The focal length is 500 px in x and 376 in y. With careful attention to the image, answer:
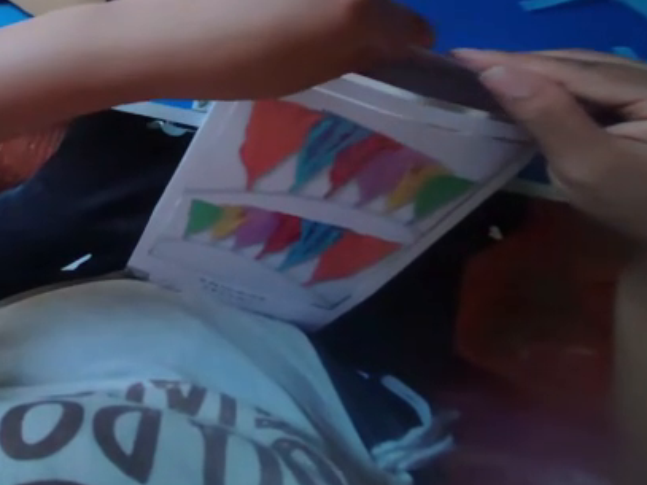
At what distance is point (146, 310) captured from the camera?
1.149 ft

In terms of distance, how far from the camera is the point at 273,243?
0.32 m

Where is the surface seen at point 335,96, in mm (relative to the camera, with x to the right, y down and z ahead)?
(9, -84, 228)

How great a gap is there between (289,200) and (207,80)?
0.13m

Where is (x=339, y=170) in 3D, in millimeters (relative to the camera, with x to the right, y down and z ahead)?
(9, -45, 263)

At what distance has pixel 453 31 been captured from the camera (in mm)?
294

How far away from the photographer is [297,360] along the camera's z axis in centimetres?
39.1

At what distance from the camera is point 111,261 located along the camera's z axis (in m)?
0.36

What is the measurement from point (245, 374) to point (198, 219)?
0.13m

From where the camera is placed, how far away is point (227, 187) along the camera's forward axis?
0.927ft

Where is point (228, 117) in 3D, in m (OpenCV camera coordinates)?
(-0.042, -0.079, 0.245)

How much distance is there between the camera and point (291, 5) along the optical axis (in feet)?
0.49

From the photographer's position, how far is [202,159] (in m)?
0.27

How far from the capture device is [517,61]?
222mm
